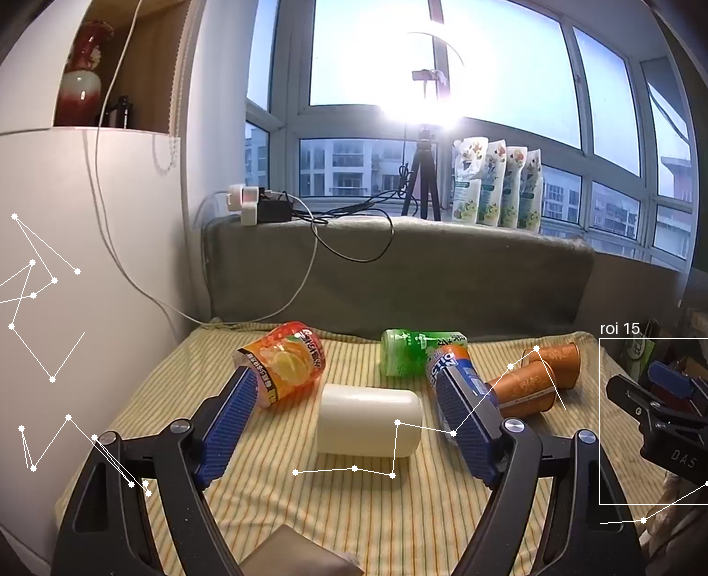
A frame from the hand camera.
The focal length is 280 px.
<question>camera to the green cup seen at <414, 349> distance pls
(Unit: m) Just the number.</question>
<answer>0.356</answer>
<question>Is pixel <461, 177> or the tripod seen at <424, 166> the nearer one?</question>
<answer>tripod seen at <424, 166></answer>
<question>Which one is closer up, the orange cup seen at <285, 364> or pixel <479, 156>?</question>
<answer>orange cup seen at <285, 364></answer>
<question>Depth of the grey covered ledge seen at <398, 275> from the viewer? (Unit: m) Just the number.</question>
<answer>0.490</answer>
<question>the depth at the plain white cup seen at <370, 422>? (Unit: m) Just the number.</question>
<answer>0.229</answer>
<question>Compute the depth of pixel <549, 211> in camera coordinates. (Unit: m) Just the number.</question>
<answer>1.193</answer>
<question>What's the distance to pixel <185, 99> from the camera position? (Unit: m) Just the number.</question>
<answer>0.392</answer>
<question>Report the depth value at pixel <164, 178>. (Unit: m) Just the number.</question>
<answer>0.402</answer>
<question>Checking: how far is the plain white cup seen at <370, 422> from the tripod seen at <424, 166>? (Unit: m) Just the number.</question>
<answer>0.509</answer>
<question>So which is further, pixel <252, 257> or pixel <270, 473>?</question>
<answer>pixel <252, 257></answer>
